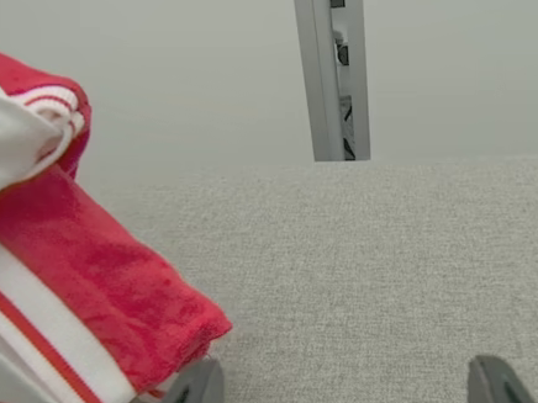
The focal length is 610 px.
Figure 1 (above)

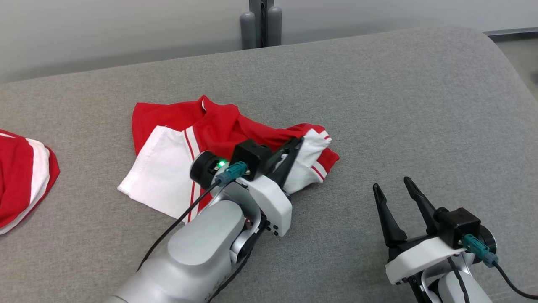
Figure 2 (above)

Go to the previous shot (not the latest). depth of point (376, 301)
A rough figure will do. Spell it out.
Twenty-five centimetres.

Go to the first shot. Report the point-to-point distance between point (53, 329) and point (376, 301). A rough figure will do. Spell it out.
Thirteen centimetres.

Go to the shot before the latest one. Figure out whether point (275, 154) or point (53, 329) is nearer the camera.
Point (53, 329).

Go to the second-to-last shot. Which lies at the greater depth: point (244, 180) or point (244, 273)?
Point (244, 180).

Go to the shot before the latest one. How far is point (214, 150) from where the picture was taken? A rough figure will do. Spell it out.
Seventy-four centimetres.

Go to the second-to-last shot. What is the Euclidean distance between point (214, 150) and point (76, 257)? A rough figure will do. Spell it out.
Fifty-six centimetres.

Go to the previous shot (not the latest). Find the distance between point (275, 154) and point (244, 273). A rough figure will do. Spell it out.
Forty-six centimetres.

